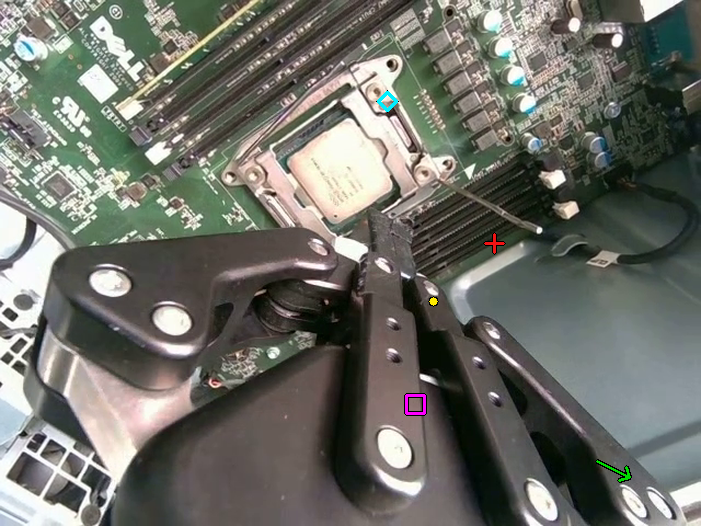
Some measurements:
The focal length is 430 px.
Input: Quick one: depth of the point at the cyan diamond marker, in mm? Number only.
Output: 201
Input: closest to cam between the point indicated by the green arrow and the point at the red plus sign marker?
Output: point indicated by the green arrow
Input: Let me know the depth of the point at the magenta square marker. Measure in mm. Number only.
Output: 76
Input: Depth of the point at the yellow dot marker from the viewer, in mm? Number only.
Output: 123
